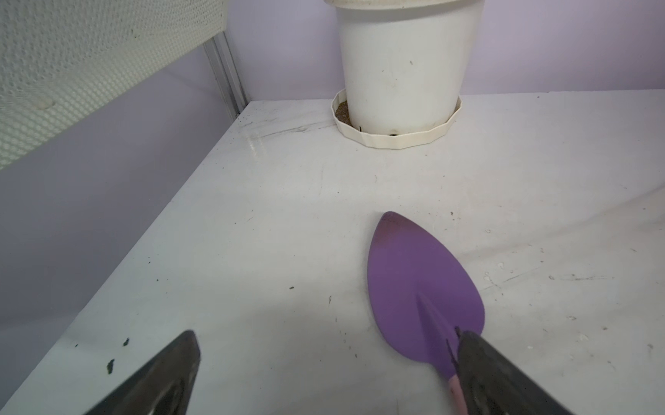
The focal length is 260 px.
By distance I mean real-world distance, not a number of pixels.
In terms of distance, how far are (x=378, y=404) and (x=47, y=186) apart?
0.31 m

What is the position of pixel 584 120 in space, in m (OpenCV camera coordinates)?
(0.292, -0.095, 0.295)

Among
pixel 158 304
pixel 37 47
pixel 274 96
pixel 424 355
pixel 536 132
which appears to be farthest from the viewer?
pixel 274 96

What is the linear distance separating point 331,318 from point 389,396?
55mm

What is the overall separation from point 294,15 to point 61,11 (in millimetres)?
327

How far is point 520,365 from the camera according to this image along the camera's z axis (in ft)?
0.50

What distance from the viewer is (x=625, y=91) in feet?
1.06

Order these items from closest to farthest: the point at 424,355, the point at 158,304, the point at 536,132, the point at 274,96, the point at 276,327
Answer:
the point at 424,355, the point at 276,327, the point at 158,304, the point at 536,132, the point at 274,96

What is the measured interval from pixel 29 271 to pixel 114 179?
100 millimetres

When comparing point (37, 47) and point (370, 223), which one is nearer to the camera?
point (37, 47)

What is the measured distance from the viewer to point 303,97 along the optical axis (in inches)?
17.45

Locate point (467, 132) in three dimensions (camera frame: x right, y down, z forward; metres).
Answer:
(0.162, -0.085, 0.307)

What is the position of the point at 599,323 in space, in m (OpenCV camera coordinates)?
(0.166, 0.067, 0.162)

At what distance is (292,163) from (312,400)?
0.22m

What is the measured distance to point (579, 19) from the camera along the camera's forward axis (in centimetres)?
30.9

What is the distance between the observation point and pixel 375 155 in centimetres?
29.9

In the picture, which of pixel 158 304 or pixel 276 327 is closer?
pixel 276 327

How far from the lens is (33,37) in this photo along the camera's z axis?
98mm

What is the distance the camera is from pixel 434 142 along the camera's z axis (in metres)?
0.30

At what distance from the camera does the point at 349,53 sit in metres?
0.26

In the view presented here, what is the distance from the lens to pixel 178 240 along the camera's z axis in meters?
0.25

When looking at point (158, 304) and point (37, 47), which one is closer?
point (37, 47)

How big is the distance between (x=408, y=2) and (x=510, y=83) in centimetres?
26.6
